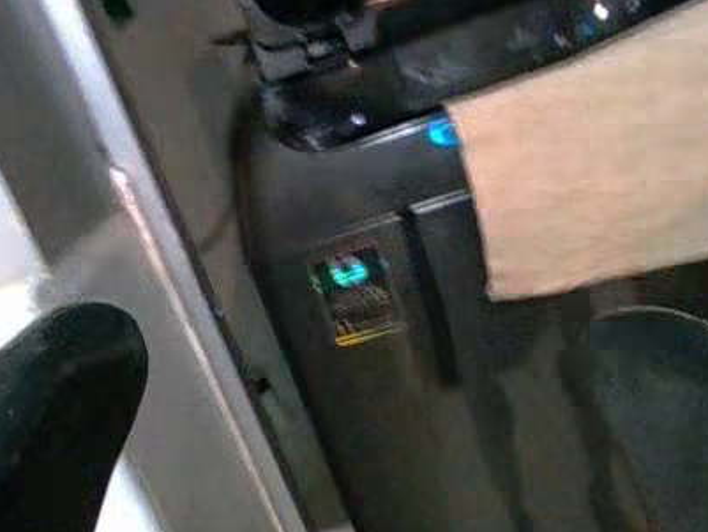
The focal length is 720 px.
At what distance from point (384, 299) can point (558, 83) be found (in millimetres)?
141

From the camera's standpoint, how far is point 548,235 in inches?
14.60

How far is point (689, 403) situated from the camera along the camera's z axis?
0.079 meters

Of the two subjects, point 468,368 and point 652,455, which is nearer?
point 652,455

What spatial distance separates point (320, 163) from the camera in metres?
0.369

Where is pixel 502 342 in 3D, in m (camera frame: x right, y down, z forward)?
(0.083, 0.043, 0.407)

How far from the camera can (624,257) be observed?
37.6cm

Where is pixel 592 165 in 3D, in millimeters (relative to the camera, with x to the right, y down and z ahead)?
(116, -49, 356)

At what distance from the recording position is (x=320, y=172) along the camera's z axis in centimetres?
37.0

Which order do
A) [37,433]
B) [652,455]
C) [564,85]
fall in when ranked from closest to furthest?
[37,433], [652,455], [564,85]

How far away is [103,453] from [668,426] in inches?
2.62

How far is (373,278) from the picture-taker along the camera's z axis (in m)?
0.391

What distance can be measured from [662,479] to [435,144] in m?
0.295

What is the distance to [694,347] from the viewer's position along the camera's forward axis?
8.3cm

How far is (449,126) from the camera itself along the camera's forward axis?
36.9 centimetres

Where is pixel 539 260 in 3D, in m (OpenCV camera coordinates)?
(0.096, -0.003, 0.378)

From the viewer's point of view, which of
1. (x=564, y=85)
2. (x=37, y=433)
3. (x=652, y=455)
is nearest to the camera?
(x=37, y=433)

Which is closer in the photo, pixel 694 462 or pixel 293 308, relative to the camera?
pixel 694 462

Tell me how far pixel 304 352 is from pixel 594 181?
6.95 inches

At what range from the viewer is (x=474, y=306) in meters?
0.398

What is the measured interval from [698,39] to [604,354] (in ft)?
0.976

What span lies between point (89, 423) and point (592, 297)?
35.8cm

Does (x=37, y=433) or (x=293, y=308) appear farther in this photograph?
(x=293, y=308)
